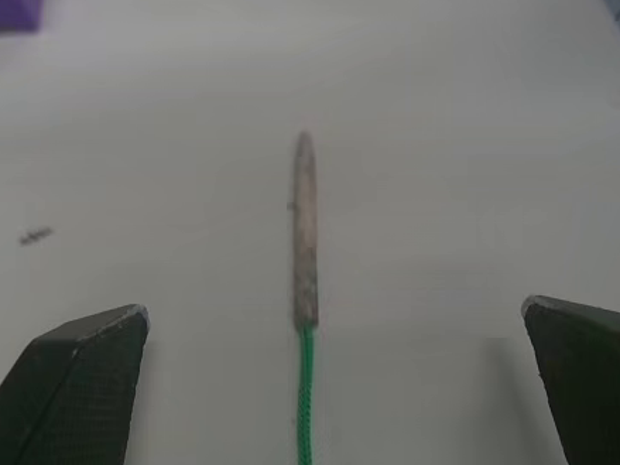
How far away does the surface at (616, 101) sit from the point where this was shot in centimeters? 15.6 centimetres.
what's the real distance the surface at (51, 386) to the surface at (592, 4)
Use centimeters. 19.0 centimetres.
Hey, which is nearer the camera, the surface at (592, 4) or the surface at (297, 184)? The surface at (297, 184).
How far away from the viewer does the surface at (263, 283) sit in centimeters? 11.8 centimetres.
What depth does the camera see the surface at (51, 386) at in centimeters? 6.4 centimetres.
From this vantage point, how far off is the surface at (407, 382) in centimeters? 10.6 centimetres.
